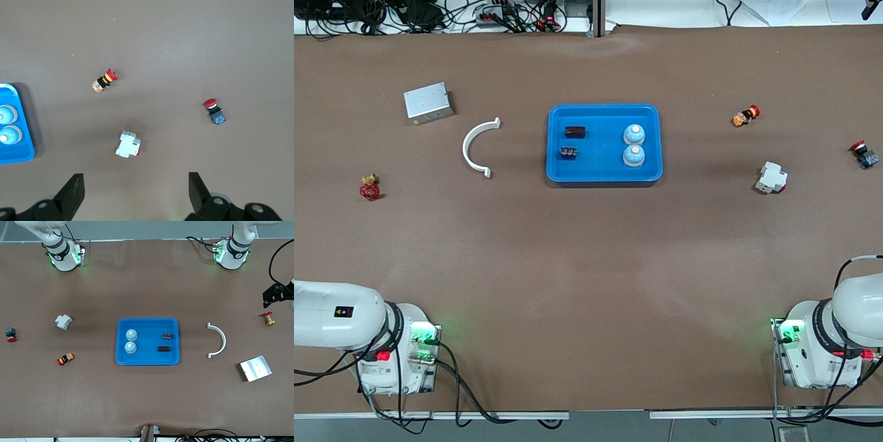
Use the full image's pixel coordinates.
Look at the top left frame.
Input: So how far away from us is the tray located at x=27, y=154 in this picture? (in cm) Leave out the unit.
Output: 60.1
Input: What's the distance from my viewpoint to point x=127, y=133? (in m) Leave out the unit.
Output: 0.577
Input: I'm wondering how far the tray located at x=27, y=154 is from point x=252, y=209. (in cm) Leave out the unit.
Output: 69.5
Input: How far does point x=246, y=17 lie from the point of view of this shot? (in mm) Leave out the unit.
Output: 509
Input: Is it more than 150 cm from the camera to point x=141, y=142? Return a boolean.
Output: False
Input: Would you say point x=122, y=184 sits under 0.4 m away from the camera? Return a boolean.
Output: False
